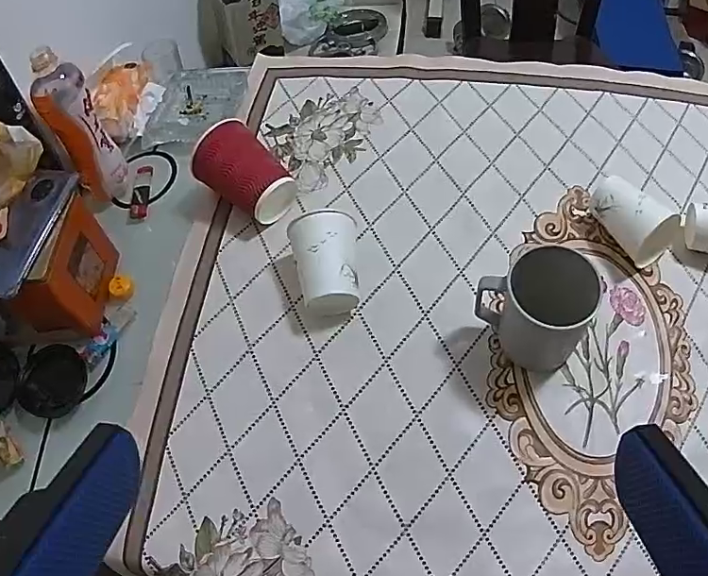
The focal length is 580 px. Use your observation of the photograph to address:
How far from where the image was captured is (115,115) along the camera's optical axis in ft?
2.391

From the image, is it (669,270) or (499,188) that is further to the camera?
(499,188)

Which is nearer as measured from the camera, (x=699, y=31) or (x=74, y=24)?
(x=74, y=24)

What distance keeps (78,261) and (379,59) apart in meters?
0.501

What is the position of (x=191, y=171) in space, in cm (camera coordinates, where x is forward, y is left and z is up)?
(71.0, 20.9, 14.7)

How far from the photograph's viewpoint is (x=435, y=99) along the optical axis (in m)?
0.738

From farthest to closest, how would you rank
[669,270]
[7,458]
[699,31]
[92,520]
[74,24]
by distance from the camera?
[699,31] → [74,24] → [669,270] → [7,458] → [92,520]

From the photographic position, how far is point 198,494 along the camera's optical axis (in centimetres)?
50.0

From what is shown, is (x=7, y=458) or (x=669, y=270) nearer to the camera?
(x=7, y=458)

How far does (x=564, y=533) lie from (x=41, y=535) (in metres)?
0.471

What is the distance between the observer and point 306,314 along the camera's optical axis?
0.589 m

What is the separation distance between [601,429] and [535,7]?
1112 millimetres

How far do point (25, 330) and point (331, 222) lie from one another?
387 millimetres

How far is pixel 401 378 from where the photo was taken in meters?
0.543

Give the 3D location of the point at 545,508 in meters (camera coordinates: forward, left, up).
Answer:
(0.463, -0.165, -0.195)

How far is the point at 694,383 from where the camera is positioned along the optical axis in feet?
1.646

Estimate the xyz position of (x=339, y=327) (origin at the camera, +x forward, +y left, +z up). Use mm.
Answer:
(578, 15, -39)

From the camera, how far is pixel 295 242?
0.571 m

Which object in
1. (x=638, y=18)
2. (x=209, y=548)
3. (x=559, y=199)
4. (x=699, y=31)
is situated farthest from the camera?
(x=699, y=31)

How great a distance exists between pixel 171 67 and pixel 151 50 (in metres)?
0.044

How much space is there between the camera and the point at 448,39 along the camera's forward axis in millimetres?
1950

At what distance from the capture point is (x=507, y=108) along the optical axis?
2.357 feet

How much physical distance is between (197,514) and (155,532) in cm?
4.6
